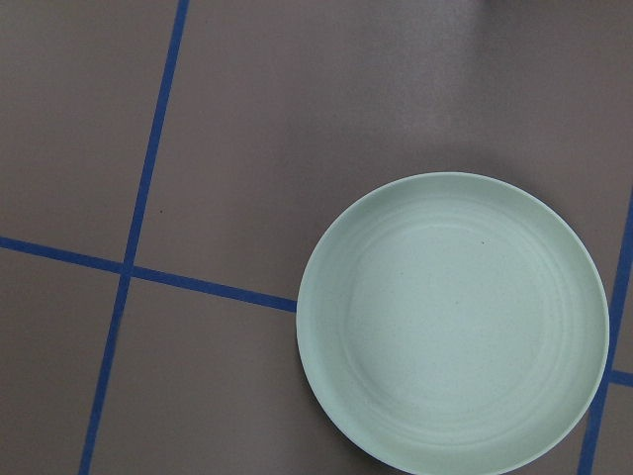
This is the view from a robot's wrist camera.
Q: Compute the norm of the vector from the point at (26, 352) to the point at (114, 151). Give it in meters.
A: 0.204
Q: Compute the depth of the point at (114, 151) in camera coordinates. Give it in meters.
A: 0.420
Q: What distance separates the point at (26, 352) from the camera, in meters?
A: 0.424
